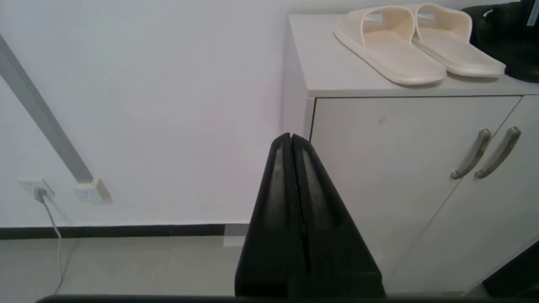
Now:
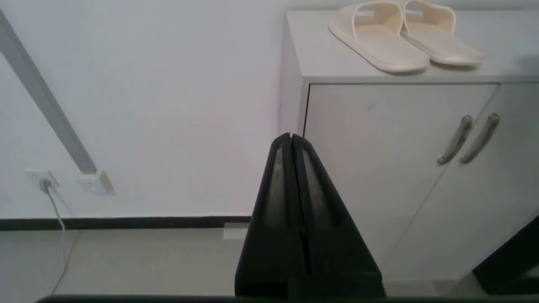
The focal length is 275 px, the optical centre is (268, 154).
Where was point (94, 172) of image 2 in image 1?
[90, 180]
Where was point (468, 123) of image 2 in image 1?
[486, 136]
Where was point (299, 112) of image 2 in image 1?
[304, 127]
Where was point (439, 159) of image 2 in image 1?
[452, 173]
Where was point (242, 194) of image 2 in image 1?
[243, 201]
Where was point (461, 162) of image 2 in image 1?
[477, 176]
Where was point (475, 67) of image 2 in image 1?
[495, 79]
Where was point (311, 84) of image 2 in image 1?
[317, 98]
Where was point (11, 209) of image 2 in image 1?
[6, 218]
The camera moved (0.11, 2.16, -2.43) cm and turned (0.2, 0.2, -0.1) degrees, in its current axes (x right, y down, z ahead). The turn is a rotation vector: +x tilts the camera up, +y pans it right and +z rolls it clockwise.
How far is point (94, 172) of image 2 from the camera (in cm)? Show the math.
Match in image 1: (90, 180)
Lens distortion: small
Corrected for the turn = (90, 180) rotated by (-0.2, -0.2, 0.1) degrees = (89, 181)
Disparity in y = 181 - 172 = 9 px, too small to triangulate
Depth by eye: about 69.7 cm
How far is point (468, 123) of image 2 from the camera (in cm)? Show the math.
Match in image 1: (486, 136)
Lens distortion: small
Corrected for the turn = (486, 136) rotated by (-0.2, -0.2, 0.1) degrees = (484, 137)
Disparity in x = 484 - 468 = 16 px
Pixels from centre = 484 - 268 = 216 px
Depth = (focal length * move right - pixels from centre * move ahead) / disparity = (275 * 0.11 - 216 * (-2.43)) / 16 = (30.25 - (-524.88)) / 16 = 555.13 / 16 = 34.7 cm
